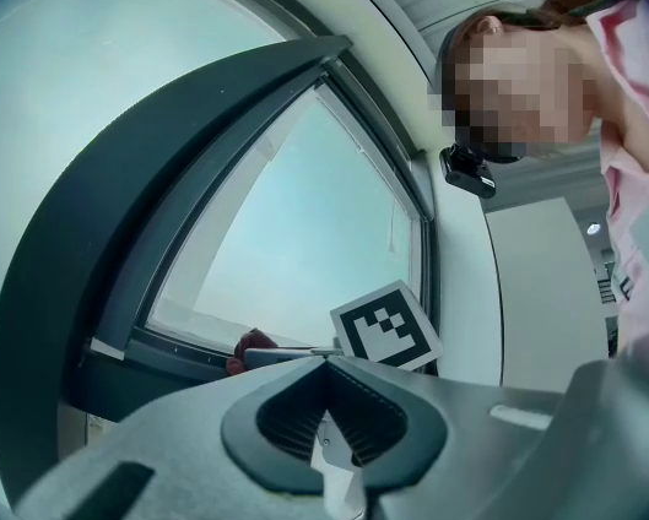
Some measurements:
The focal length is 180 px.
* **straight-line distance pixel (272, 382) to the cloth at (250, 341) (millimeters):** 143
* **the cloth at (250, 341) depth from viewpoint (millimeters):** 195
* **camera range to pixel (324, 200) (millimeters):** 434
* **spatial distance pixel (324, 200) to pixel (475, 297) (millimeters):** 702
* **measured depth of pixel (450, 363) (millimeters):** 575
